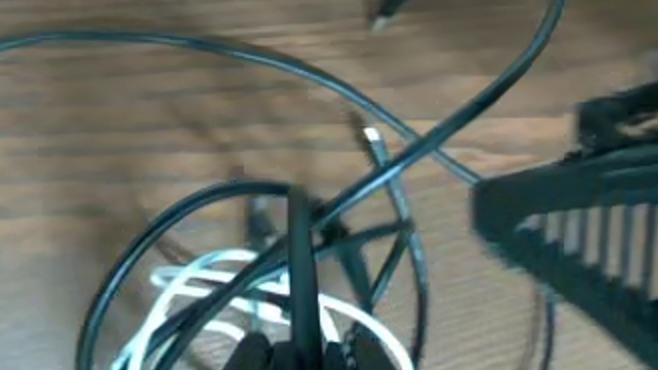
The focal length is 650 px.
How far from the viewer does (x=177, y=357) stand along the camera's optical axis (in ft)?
0.904

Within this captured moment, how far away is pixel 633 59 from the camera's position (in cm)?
39.0

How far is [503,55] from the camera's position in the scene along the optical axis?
1.184ft

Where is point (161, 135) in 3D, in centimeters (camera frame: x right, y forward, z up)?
(-7.7, 29.6, 2.3)

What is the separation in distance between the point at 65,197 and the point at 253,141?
3.46 inches

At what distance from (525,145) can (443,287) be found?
0.304ft

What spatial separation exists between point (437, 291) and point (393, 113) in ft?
0.303

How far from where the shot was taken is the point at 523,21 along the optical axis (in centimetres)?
36.8

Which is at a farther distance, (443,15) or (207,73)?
(443,15)

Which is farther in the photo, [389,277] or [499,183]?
[389,277]

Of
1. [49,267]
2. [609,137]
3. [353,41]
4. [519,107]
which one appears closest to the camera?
[609,137]

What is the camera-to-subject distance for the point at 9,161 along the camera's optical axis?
27.4 centimetres

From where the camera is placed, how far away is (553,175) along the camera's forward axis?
0.150 meters

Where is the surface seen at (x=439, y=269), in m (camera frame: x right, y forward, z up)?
(0.055, 0.332, -0.042)

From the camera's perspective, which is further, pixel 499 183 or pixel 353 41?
pixel 353 41

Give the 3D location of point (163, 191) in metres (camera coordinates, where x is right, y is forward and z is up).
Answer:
(-0.075, 0.294, -0.002)

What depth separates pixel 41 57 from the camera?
284mm

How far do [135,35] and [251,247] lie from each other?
0.368 ft

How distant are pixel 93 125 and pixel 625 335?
229mm

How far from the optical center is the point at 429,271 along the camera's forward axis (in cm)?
33.0

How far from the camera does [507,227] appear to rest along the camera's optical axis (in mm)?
162

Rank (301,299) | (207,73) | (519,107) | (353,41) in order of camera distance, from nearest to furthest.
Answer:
(301,299) < (207,73) < (353,41) < (519,107)
